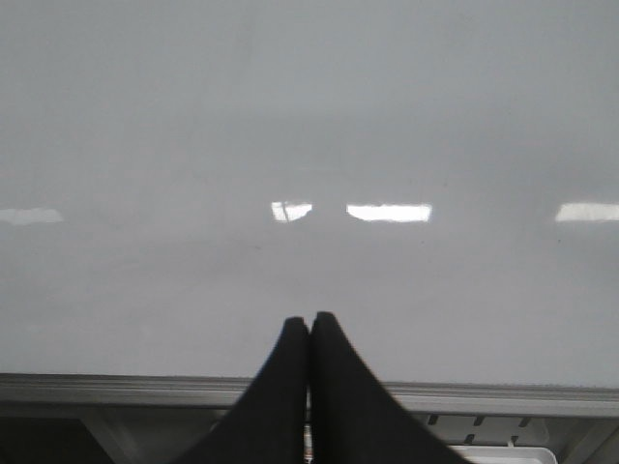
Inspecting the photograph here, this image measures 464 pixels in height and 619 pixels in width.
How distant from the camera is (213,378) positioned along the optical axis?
320 mm

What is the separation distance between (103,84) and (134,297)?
134 millimetres

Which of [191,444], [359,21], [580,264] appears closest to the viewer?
[359,21]

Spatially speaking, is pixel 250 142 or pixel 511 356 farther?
pixel 511 356

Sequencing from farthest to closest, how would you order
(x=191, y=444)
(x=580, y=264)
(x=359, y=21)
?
(x=191, y=444)
(x=580, y=264)
(x=359, y=21)

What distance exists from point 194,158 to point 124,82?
0.061 meters

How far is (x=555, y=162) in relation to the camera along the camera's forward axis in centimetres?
29.3

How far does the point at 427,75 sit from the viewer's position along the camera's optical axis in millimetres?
285

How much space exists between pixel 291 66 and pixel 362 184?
3.27 inches

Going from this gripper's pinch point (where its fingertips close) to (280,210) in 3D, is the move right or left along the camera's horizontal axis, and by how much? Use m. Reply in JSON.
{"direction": "left", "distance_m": 0.022}

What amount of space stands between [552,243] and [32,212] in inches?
12.96

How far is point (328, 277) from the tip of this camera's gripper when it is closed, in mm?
189

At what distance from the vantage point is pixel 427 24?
0.921 ft

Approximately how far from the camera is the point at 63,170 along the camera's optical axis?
297 mm

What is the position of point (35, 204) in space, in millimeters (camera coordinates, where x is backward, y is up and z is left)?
(-301, 11, 175)

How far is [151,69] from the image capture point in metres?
0.286

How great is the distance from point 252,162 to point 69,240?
12.8 cm

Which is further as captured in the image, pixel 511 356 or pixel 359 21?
pixel 511 356

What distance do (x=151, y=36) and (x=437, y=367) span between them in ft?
0.905

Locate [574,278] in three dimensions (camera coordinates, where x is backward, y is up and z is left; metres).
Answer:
(-0.305, -0.036, -0.166)

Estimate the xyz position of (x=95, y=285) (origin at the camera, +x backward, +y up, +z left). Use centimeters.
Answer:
(-30.9, -4.1, 14.1)

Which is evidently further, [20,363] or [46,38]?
[20,363]

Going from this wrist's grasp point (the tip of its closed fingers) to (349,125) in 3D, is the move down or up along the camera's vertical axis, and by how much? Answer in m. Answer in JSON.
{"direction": "up", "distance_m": 0.091}

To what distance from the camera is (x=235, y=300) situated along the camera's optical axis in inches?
12.18

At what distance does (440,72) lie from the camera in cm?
28.5

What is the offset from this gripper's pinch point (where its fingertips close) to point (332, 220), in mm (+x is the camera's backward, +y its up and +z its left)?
(-183, 32, -11)

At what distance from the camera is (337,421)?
7.2 centimetres
